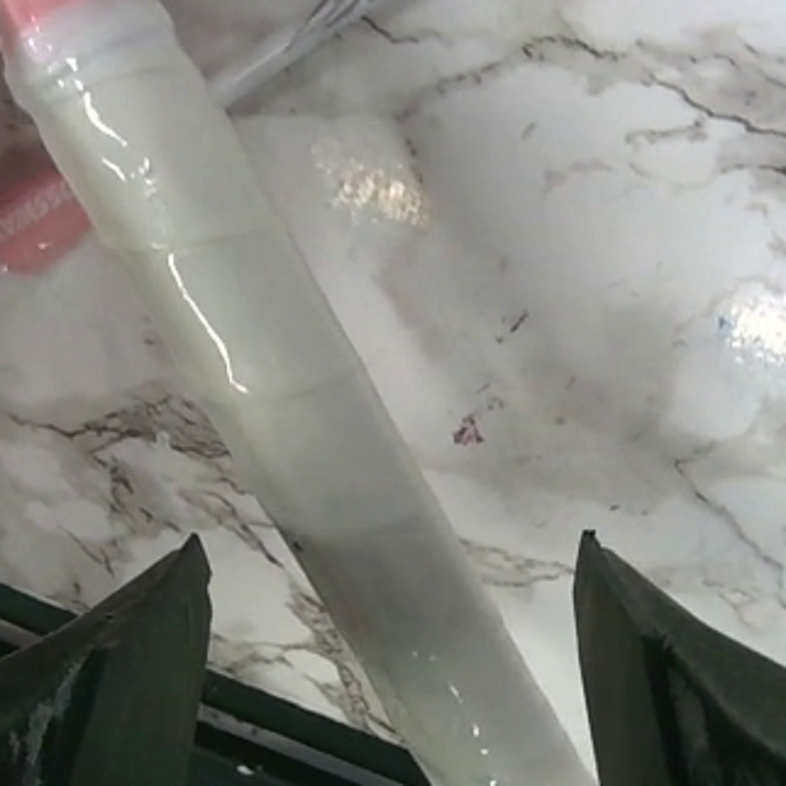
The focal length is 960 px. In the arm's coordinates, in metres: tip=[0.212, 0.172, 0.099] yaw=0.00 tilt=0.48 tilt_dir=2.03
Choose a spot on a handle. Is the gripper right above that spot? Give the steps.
Handle: pixel (386, 557)
Where the gripper would land: (390, 567)
Error right in the image ≈ -0.001 m
Error up in the image ≈ 0.001 m
Image right, in the arm's axes = (cos(yaw), sin(yaw)) = (cos(0.00), sin(0.00)) = (1.000, 0.000)
Image up, in the arm's axes = (-sin(yaw), cos(yaw)) = (0.000, 1.000)
Move = error right × image right + error up × image up = -0.001 × (1.000, 0.000) + 0.001 × (0.000, 1.000) = (-0.001, 0.001) m
Target = tip + move = (0.212, 0.172) + (-0.001, 0.001) = (0.211, 0.173) m
Distance to move = √((-0.001)² + 0.001²) = 0.001 m
Lined up (within 0.02 m)? 0.001 < 0.02, so yes
